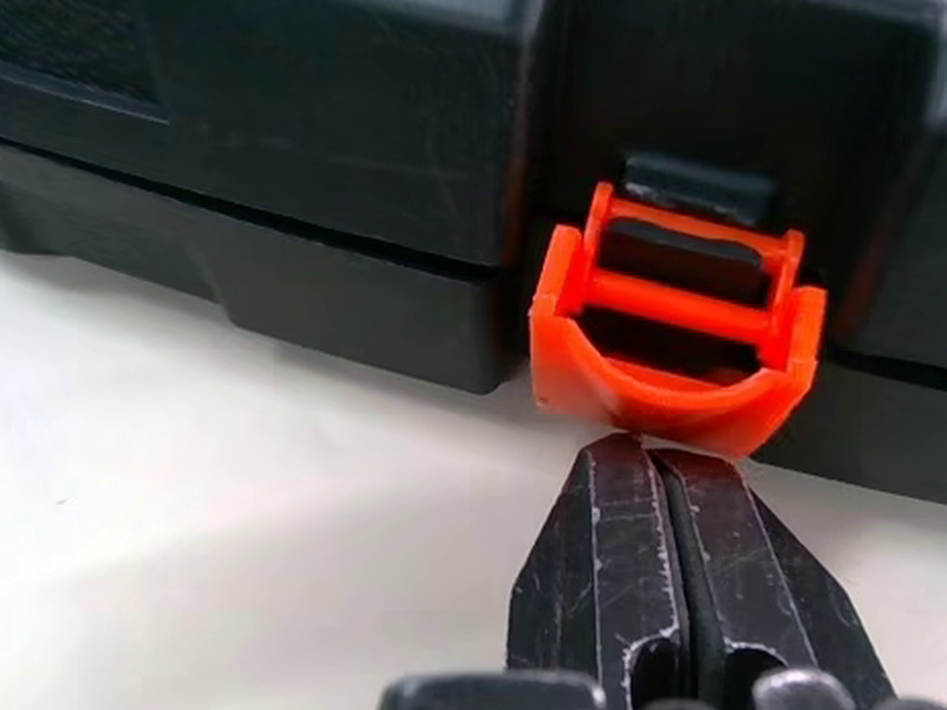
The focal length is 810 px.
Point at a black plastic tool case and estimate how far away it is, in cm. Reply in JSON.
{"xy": [339, 149], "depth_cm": 7.8}
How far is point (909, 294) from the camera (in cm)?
7.8
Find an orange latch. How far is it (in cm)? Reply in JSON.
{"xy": [633, 353], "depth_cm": 8.7}
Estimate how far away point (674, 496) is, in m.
0.080
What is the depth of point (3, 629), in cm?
9.3
